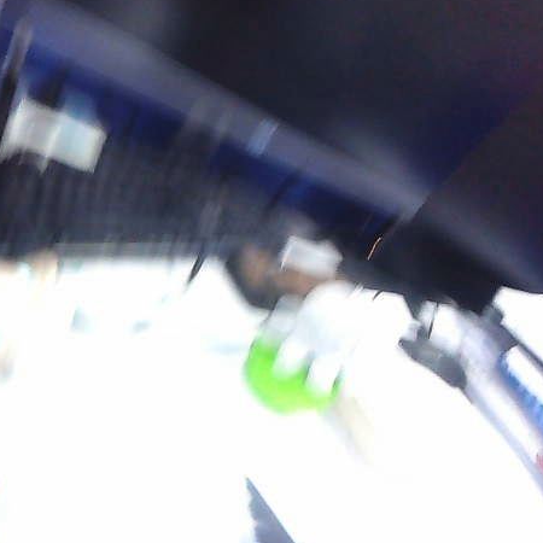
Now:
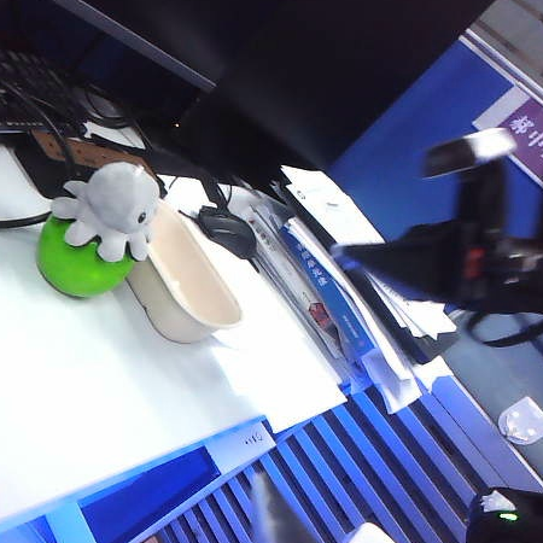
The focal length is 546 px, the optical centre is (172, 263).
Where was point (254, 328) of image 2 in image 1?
[472, 469]
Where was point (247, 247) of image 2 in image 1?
[459, 373]
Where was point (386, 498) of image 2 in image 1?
out of view
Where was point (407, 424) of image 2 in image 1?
out of view
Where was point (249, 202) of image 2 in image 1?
[457, 322]
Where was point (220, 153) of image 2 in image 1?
[424, 269]
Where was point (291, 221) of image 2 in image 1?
[514, 348]
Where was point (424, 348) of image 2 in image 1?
out of view
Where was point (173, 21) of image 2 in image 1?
[381, 143]
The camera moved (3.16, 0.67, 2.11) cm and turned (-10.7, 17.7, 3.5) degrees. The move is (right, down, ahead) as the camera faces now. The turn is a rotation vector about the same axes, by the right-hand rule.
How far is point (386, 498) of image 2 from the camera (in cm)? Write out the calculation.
In image 1: out of view, so can't triangulate
Depth by eye ≈ 100.2 cm
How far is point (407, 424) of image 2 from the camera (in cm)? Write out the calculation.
In image 1: out of view, so can't triangulate
Depth by eye ≈ 100.2 cm
